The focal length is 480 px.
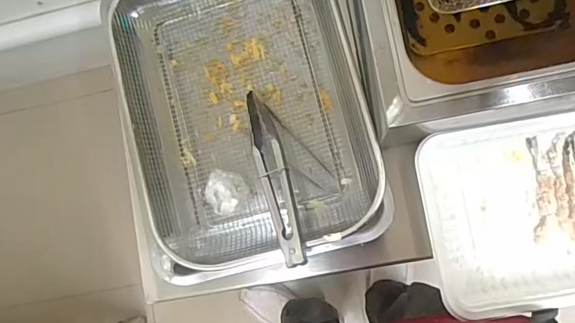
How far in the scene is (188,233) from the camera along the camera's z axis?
1.959 ft

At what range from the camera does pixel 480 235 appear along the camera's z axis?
0.556 m

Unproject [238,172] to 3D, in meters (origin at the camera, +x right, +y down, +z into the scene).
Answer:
(-0.061, 0.013, 0.600)

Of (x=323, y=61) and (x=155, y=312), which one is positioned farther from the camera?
(x=155, y=312)

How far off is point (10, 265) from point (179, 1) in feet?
4.285

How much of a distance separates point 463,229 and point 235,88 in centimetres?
32.3

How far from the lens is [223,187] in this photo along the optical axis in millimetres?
578

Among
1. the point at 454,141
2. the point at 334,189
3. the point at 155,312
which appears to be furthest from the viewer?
the point at 155,312

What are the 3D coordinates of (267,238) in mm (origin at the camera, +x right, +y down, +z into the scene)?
(-25, 94, 594)

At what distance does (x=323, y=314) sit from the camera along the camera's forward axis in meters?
1.168

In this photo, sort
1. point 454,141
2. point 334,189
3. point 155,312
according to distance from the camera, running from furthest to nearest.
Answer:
point 155,312 → point 334,189 → point 454,141

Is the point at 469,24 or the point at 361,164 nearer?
the point at 469,24

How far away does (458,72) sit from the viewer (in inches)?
21.25

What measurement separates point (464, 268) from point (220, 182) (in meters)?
0.295

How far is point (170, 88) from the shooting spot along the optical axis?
2.073 feet

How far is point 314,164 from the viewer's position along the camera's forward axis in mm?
603

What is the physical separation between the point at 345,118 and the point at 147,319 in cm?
102.9

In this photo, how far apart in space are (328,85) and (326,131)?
0.191ft

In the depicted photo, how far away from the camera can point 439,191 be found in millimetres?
556

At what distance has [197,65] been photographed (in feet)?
2.065

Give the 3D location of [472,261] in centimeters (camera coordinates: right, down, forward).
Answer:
(20.8, 11.3, 55.0)

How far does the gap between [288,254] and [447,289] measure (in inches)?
6.61
